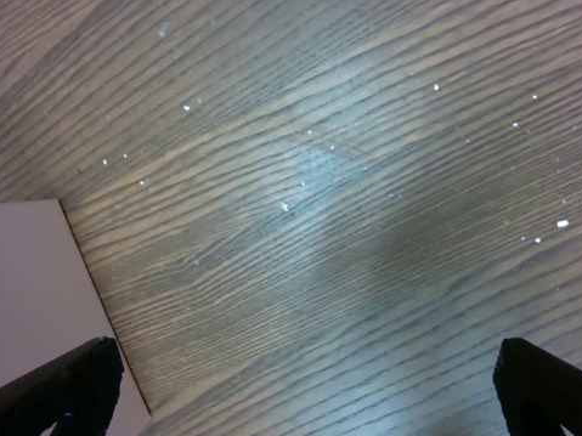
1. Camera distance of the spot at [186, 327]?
Looks like 0.300 m.
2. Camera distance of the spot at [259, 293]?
Looks like 0.286 m.
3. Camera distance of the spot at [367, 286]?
Looks like 0.271 m.
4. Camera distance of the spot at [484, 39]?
Looks like 0.240 m.
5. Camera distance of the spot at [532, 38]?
Looks like 0.235 m.
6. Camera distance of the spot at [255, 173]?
Looks like 0.277 m.
